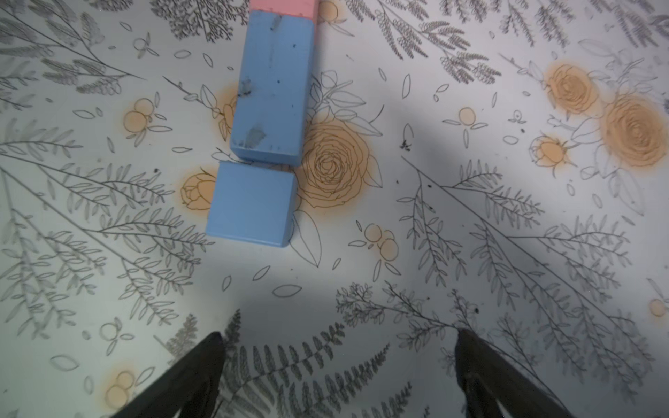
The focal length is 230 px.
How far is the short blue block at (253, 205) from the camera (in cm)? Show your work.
True size ≈ 2.9 cm
Edges: (247, 241), (260, 166)
Size in pixels = √((260 - 247)² + (241 - 166)²) = 76 px
Distance = focal length · true size / size in pixels = 230 · 2.9 / 76 = 8.8 cm
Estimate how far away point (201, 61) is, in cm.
11.7
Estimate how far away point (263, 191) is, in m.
0.097
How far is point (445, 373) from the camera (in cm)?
10.9
